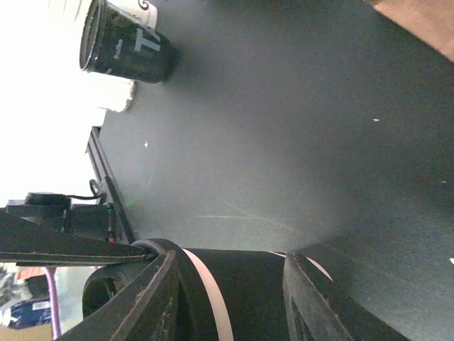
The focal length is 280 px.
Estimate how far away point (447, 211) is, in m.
0.128
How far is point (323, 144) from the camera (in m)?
0.182
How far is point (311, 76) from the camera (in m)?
0.195
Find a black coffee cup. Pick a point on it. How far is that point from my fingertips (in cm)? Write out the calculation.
Where the fingertips would meet: at (232, 268), depth ≈ 9.6 cm
Black coffee cup: at (120, 46), depth ≈ 31.5 cm
Forward = object depth - fingertip depth = 31.5 - 9.6 = 21.9 cm
Right of the fingertips ≈ -12.1 cm
Down from the fingertips ≈ -17.6 cm
Distance = sqrt(forward^2 + right^2 + down^2) = sqrt(21.9^2 + (-12.1)^2 + (-17.6)^2) = 30.6 cm
